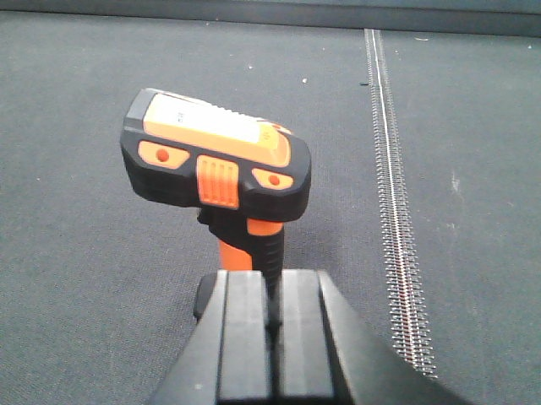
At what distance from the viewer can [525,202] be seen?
42.4cm

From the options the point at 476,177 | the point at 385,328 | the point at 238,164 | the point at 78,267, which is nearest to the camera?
the point at 238,164

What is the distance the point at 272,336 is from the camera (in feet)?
0.324

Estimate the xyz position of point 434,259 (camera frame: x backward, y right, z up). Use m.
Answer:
(-0.372, 0.148, -0.064)

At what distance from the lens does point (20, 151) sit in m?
0.491

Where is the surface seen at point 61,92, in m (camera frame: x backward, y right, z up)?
(-0.593, -0.290, 0.135)

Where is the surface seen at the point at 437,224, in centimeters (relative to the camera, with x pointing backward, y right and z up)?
(-40.4, 16.3, -3.5)

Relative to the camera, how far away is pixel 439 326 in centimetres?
32.4

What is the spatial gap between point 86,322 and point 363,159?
0.322 metres

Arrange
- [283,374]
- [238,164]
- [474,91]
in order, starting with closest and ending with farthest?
[283,374], [238,164], [474,91]

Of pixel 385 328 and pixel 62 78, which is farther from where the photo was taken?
pixel 62 78

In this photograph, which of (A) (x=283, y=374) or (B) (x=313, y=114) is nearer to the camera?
(A) (x=283, y=374)

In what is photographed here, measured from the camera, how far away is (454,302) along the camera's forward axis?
34.0 centimetres

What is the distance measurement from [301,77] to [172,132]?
0.444 meters

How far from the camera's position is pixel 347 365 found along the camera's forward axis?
7.7 centimetres

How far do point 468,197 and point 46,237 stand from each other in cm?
41.4

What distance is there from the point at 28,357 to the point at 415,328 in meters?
0.288

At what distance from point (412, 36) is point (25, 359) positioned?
0.715m

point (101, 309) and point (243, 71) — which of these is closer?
point (101, 309)

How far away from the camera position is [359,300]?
34.2 centimetres

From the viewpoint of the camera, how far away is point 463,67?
643 millimetres

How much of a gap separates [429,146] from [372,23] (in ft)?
1.164

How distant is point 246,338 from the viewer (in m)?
0.085
